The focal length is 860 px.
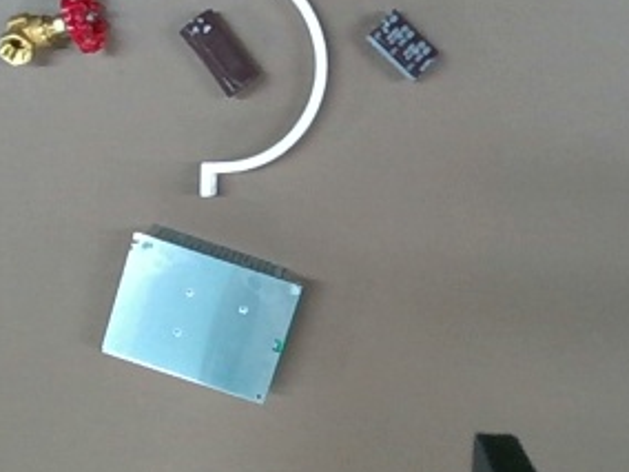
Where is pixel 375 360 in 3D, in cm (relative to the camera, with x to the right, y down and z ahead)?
(4.7, 9.5, 68.6)

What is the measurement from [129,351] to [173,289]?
0.198ft

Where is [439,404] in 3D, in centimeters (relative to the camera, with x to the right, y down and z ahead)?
(9.7, 13.0, 69.3)

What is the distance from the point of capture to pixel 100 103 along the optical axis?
25.38 inches

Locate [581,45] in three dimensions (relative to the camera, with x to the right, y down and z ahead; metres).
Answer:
(0.195, -0.140, 0.628)

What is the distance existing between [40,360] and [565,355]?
1.358 feet

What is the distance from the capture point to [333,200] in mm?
658

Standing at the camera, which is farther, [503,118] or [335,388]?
[335,388]

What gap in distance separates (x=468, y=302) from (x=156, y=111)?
0.28 metres

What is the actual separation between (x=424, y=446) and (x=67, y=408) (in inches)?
11.32

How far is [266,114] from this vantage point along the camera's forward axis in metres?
0.64

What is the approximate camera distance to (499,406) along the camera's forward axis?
69.2 cm

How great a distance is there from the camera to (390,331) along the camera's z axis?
2.232 feet

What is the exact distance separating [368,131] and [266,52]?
9.7 centimetres

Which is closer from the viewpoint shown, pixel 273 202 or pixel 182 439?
pixel 273 202

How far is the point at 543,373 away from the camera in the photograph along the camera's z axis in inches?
26.99

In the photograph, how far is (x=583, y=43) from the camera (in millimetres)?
628

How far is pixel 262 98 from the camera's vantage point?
64.2 cm

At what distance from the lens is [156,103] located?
0.64 m

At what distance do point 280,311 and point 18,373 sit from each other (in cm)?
22.7

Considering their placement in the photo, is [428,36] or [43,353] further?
[43,353]
